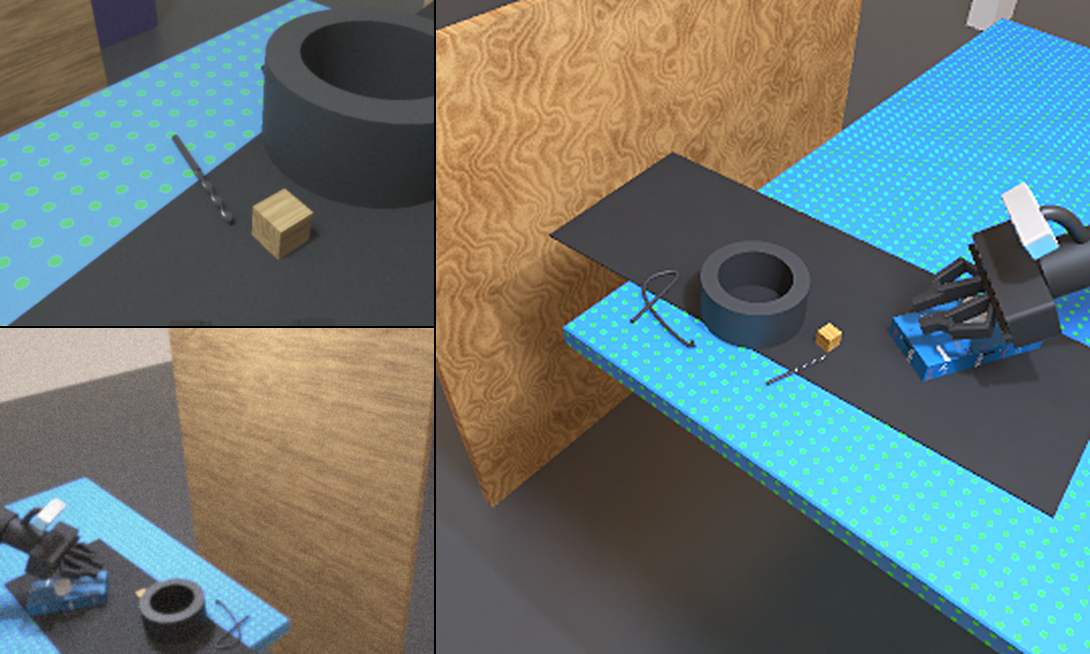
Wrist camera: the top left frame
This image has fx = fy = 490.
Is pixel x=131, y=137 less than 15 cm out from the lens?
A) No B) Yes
A)
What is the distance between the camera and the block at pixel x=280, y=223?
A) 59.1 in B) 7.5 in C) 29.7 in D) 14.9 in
B)
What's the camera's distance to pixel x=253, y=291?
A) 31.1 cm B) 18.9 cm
B)
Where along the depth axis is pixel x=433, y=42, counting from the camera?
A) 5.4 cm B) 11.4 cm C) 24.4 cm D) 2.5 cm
C)
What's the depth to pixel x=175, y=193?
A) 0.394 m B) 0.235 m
B)
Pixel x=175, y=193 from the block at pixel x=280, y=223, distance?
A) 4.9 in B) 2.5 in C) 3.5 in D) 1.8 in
B)
